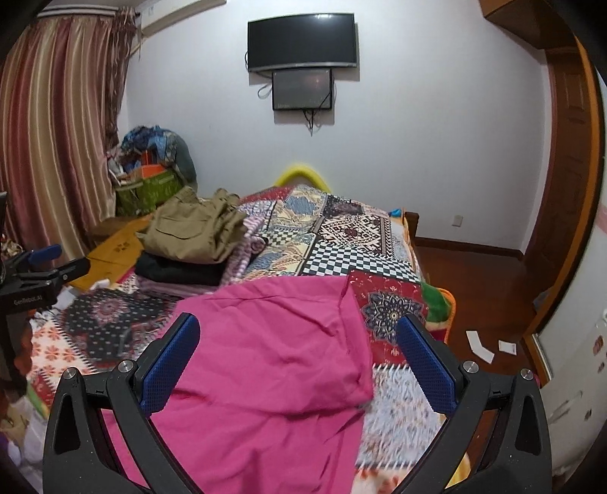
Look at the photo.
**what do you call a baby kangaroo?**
a joey

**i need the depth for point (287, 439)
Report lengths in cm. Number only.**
18.1

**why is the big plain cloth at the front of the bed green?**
it's not green, it's pink

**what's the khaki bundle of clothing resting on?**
some folded black fabric

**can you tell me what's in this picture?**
a bedroom with a bed under a patchwork-style cover, piled clothes and cloth on it, striped curtains on the left and dark screens on the far wall.

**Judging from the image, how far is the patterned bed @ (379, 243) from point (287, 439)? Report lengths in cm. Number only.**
52.5

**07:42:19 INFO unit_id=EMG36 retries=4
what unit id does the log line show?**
the unit id in the log is EMG36.

